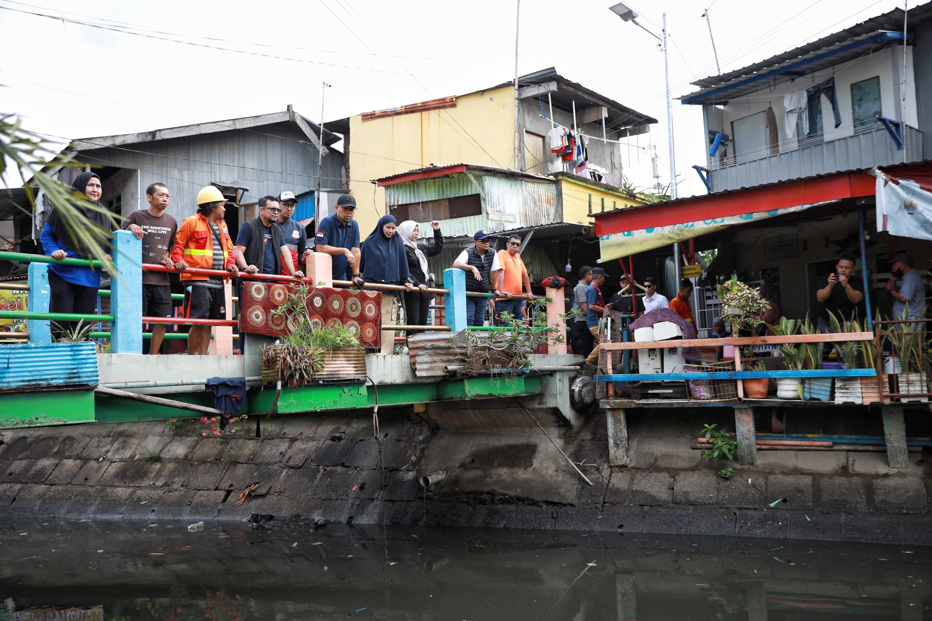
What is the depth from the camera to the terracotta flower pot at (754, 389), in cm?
860.9
